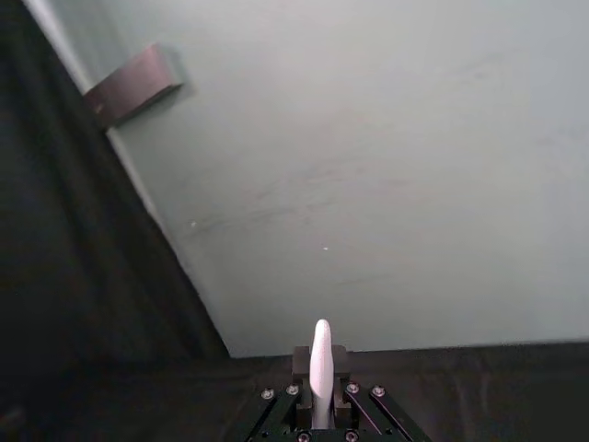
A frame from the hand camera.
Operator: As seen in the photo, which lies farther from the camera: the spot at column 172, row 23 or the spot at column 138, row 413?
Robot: the spot at column 172, row 23
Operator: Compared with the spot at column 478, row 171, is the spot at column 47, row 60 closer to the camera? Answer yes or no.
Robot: no
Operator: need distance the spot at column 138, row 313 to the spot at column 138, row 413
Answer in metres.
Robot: roughly 0.424 metres
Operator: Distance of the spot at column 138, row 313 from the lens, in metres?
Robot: roughly 0.923 metres
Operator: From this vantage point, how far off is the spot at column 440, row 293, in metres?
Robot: roughly 0.723 metres
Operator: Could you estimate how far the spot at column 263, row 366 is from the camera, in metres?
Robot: roughly 0.519 metres
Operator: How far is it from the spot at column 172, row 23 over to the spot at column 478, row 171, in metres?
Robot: roughly 0.654 metres
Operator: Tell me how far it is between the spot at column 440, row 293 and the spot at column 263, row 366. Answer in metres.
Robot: roughly 0.400 metres
